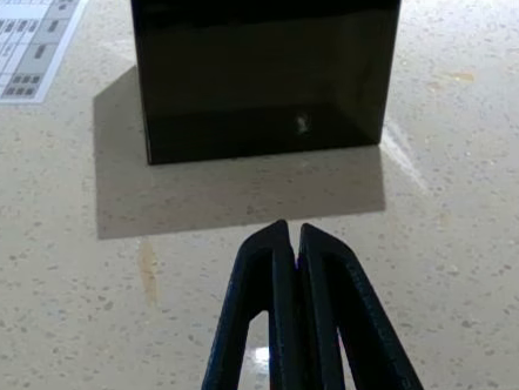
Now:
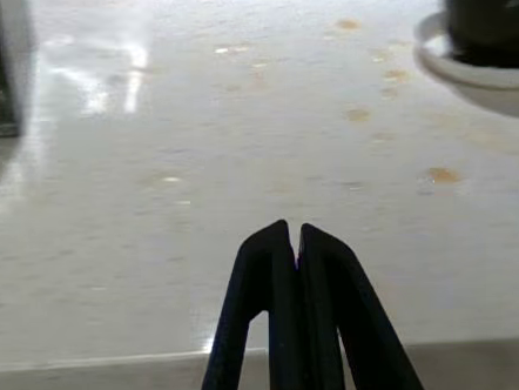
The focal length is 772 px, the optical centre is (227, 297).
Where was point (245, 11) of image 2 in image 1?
[516, 14]
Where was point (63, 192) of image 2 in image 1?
[459, 203]
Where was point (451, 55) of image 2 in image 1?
out of view
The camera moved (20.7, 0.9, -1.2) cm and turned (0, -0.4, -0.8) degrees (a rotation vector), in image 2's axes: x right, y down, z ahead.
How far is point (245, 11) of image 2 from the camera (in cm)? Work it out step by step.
Same point in image 1: (516, 14)
Lens distortion: small
With the camera's turn undone = (516, 14) rotated by (0, 0.4, 0.8) degrees = (526, 17)
Parallax in x = 526 - 245 = 281 px
Pixels from centre = 526 - 227 = 299 px
Depth = (focal length * move right - pixels from centre * move ahead) / parallax = (772 * 20.7 - 299 * (-1.2)) / 281 = (15980.4 - (-358.8)) / 281 = 16339.2 / 281 = 58.1 cm
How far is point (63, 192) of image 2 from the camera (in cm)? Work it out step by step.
Same point in image 1: (459, 203)
Lens distortion: small
With the camera's turn undone = (459, 203) rotated by (0, 0.4, 0.8) degrees = (466, 206)
Parallax in x = 466 - 63 = 403 px
Pixels from centre = 466 - 227 = 239 px
Depth = (focal length * move right - pixels from centre * move ahead) / parallax = (772 * 20.7 - 239 * (-1.2)) / 403 = (15980.4 - (-286.8)) / 403 = 16267.2 / 403 = 40.4 cm
